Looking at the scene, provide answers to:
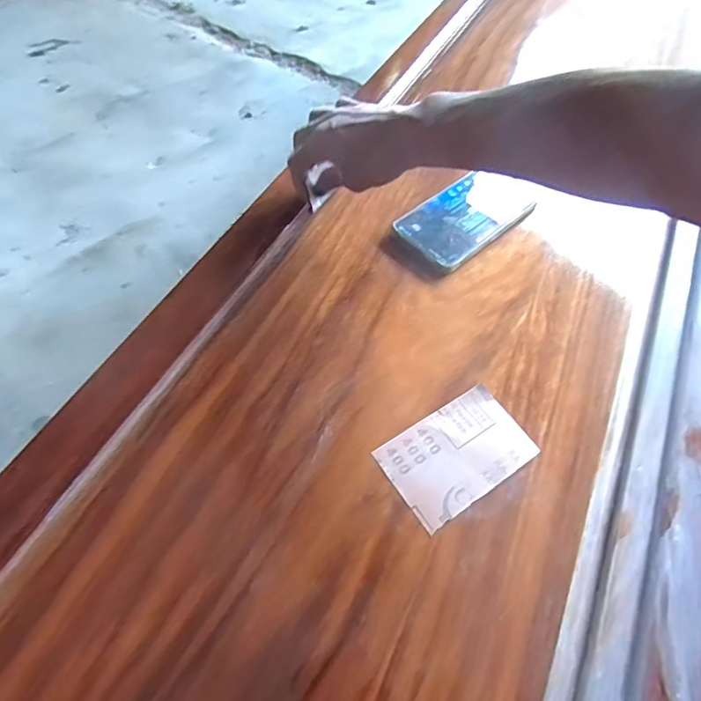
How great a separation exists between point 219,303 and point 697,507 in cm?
41.3

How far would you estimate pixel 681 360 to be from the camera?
439mm

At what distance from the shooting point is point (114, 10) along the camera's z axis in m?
1.16

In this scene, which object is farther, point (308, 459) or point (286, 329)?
point (286, 329)

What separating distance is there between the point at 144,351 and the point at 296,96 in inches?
31.53

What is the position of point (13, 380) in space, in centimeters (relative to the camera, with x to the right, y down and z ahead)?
(-43.9, 3.8, 66.0)

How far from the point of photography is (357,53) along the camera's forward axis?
1.14 meters

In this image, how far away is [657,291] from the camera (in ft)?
1.62

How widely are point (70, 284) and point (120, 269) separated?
0.241 feet

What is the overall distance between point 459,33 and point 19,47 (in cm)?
91.7

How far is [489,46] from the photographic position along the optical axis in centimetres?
72.5

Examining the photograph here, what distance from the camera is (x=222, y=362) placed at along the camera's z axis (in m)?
0.42

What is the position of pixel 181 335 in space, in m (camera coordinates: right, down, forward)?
(-0.148, -0.013, 0.444)

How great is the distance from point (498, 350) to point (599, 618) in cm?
21.2

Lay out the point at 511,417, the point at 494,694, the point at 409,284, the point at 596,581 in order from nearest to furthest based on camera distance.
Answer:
the point at 494,694 → the point at 596,581 → the point at 511,417 → the point at 409,284

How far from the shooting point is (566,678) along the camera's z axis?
318mm

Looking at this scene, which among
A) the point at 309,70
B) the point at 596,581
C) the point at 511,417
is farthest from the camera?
the point at 309,70

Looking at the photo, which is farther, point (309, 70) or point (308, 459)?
point (309, 70)

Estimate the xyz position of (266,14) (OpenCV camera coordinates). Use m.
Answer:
(-0.201, -0.802, 1.210)

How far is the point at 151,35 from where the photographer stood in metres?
1.11

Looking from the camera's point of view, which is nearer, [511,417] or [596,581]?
[596,581]

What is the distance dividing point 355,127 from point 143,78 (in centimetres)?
80.1

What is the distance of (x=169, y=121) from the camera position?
37.62 inches
